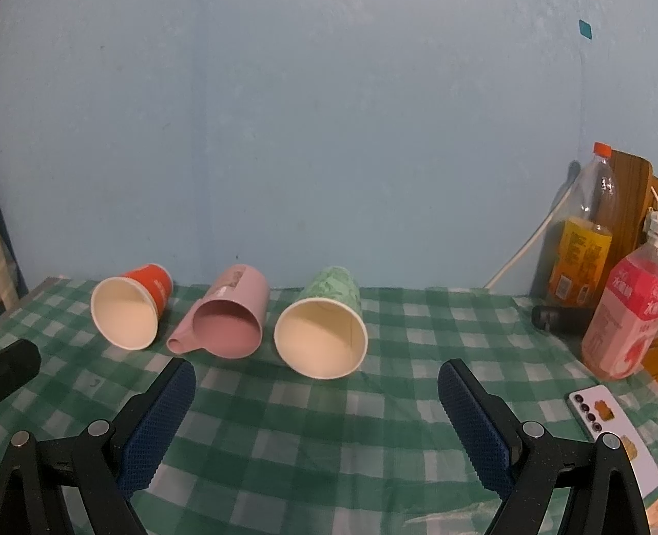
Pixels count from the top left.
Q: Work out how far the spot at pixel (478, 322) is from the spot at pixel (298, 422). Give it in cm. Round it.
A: 27 cm.
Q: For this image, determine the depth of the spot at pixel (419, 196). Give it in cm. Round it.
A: 40 cm.
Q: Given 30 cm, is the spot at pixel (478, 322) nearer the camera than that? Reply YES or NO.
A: NO.
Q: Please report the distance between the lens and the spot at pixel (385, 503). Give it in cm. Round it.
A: 17 cm.
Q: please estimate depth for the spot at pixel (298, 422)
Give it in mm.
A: 243 mm.
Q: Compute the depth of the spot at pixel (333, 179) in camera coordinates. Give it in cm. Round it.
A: 39 cm.
